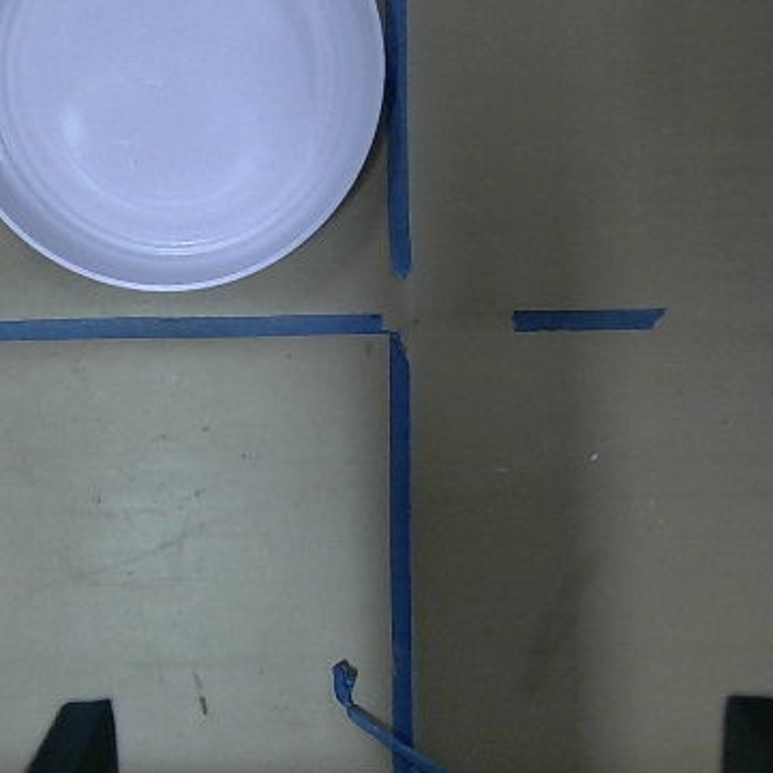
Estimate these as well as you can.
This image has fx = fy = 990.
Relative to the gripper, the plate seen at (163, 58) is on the left.
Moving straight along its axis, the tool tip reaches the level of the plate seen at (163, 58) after 32.1 centimetres.
